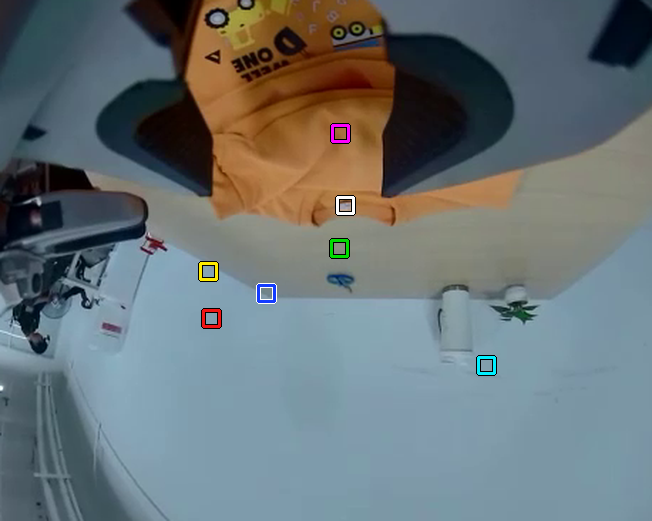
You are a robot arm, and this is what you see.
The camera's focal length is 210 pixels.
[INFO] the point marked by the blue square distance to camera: 81.7 cm
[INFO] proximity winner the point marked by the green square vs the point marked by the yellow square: The point marked by the green square
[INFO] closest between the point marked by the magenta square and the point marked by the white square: The point marked by the magenta square
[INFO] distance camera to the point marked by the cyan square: 48.8 cm
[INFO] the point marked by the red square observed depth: 94.8 cm
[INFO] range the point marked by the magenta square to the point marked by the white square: 10.4 cm
